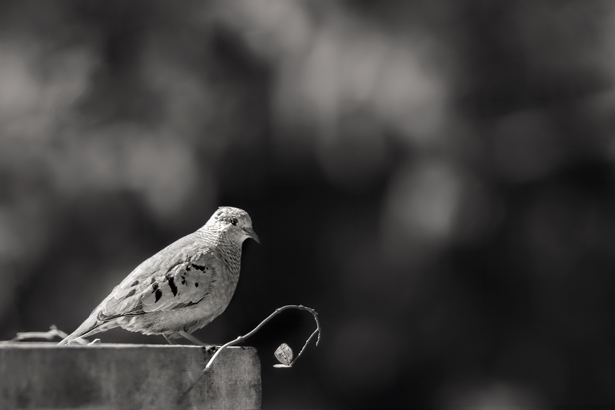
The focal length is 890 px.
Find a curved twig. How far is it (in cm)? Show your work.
Pixel: (255, 330)
Edge pixels: (180, 397), (316, 313)
Size in pixels = √((316 - 180)² + (397 - 313)²) = 160 px
Actual size ≈ 10.0 cm
Depth = focal length × actual size / size in pixels = 890 × 10.0 / 160 = 55.6 cm
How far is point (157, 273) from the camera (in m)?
0.646
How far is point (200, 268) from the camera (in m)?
0.654
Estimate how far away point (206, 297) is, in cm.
64.9
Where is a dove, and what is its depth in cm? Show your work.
Pixel: (178, 284)
Edge pixels: (60, 343), (252, 230)
Size in pixels = √((252 - 60)² + (343 - 230)²) = 223 px
Actual size ≈ 16.2 cm
Depth = focal length × actual size / size in pixels = 890 × 16.2 / 223 = 64.7 cm
